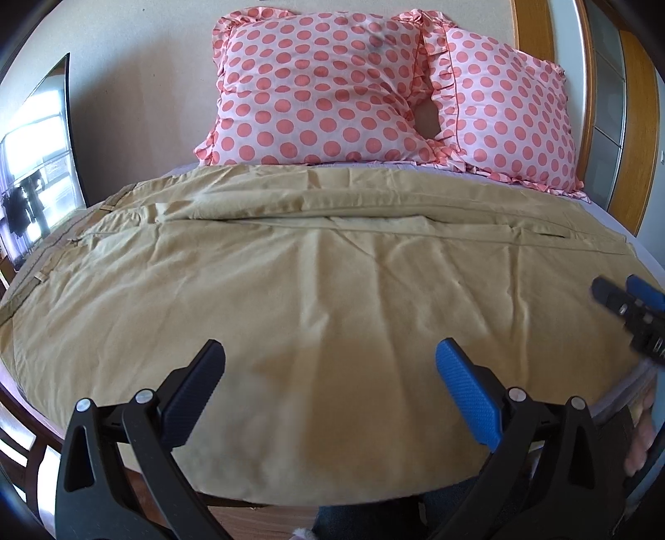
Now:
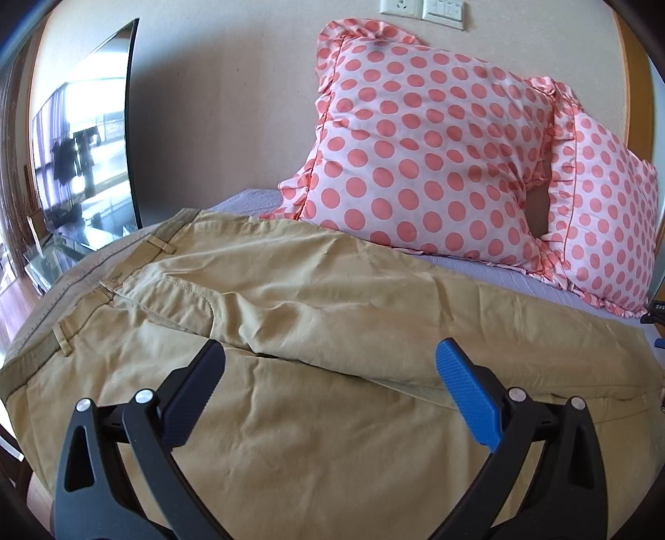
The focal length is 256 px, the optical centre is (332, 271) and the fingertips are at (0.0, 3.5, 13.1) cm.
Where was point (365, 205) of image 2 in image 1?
[253, 140]
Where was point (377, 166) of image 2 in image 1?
[258, 111]
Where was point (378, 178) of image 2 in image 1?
[259, 118]
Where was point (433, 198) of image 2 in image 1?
[306, 121]
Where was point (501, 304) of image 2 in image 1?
[371, 175]
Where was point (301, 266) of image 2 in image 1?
[206, 186]
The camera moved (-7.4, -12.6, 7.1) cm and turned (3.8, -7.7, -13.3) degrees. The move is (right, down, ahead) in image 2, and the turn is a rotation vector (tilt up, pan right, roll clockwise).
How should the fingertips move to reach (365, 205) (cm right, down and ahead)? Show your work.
In image 1: (253, 140)
Lens distortion: too large to triangulate
Estimated depth ≈ 32.9 cm
Right of the camera ≈ 4.5 cm
Down from the camera ≈ -8.8 cm
Offset = (right, down, depth) - fingertips = (4.5, -8.8, 32.9) - (0.0, 3.5, 13.1) = (4.5, -12.3, 19.8) cm
Is that point where the fingertips would close? no
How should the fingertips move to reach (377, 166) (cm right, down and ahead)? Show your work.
In image 1: (258, 111)
Lens distortion: too large to triangulate
Estimated depth ≈ 32.2 cm
Right of the camera ≈ 6.1 cm
Down from the camera ≈ -14.2 cm
Offset = (right, down, depth) - fingertips = (6.1, -14.2, 32.2) - (0.0, 3.5, 13.1) = (6.1, -17.7, 19.1) cm
Is that point where the fingertips would close? no
